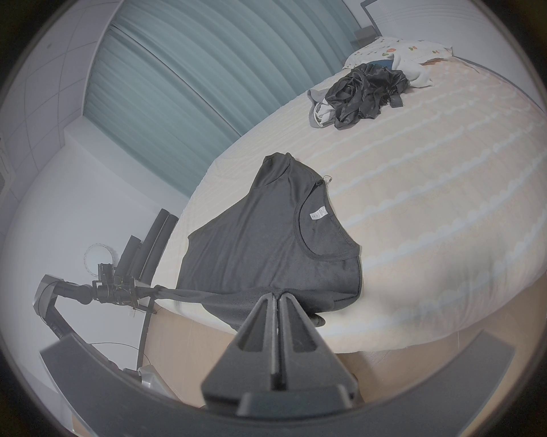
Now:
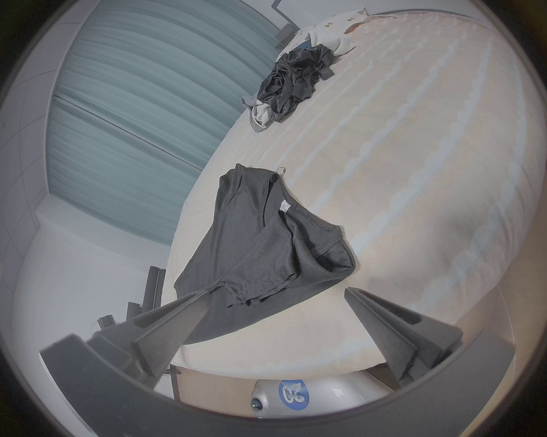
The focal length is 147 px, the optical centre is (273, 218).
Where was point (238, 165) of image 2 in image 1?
[288, 154]
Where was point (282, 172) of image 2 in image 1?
[328, 181]
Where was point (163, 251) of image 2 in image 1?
[179, 199]
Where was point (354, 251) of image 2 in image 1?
[362, 268]
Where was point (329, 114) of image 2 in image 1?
[385, 147]
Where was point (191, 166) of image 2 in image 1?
[231, 128]
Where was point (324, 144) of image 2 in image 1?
[371, 173]
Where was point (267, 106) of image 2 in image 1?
[332, 109]
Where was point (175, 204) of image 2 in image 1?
[204, 158]
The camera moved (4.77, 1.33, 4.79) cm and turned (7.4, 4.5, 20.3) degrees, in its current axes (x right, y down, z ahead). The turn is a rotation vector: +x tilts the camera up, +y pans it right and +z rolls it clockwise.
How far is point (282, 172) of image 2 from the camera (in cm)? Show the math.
Same point in image 1: (328, 181)
Lens distortion: small
Without the rotation = (328, 181) rotated by (-7.4, -4.5, -20.3) degrees = (302, 187)
Disparity in x = 302 - 282 = 20 px
Pixels from centre = 302 - 273 = 29 px
Depth = (focal length · move right - pixels from centre · move ahead) / disparity = (147 · 4.77 - 29 · 4.79) / 20 = (701.19 - 138.91) / 20 = 562.28 / 20 = 28.1 cm
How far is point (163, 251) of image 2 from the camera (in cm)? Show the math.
Same point in image 1: (179, 199)
Lens distortion: too large to triangulate
Estimated depth ≈ 214.2 cm
